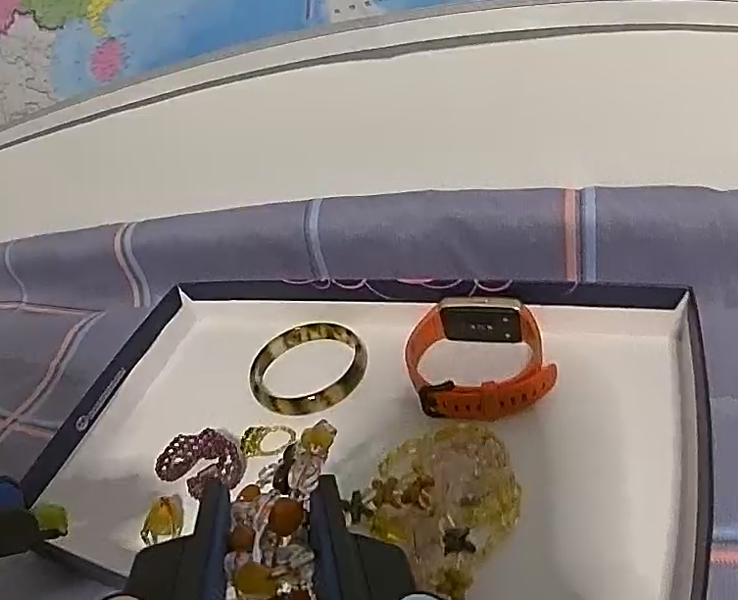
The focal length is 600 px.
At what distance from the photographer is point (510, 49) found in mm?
307

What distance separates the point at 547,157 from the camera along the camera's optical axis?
1.106 feet

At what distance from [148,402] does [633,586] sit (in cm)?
27.2

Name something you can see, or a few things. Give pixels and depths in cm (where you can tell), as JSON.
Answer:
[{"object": "amber bead bracelet", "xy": [274, 575]}, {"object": "purple bead bracelet", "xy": [198, 453]}, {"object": "orange watch", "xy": [474, 364], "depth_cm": 29.2}, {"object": "yellow-brown bangle", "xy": [305, 367]}, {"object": "white floor", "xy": [603, 594], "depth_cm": 18.8}]

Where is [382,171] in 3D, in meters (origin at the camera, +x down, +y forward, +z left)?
(-0.082, 0.377, -0.010)

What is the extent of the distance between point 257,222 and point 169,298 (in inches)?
3.41

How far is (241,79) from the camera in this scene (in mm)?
365

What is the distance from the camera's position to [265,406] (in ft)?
0.992

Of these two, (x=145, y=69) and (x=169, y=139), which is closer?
(x=145, y=69)

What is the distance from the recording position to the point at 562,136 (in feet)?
1.072

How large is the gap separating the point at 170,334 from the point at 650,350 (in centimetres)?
27.8

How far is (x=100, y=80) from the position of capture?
15.45 inches

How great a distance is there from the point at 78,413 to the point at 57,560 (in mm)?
85

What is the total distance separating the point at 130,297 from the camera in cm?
47.2

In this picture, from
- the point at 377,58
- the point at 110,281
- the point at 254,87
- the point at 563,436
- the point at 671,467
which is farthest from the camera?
the point at 110,281

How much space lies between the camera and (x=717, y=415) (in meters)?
0.236

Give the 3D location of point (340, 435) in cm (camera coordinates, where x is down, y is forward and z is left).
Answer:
(6.4, 27.8, 1.3)

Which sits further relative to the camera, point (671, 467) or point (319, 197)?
point (319, 197)
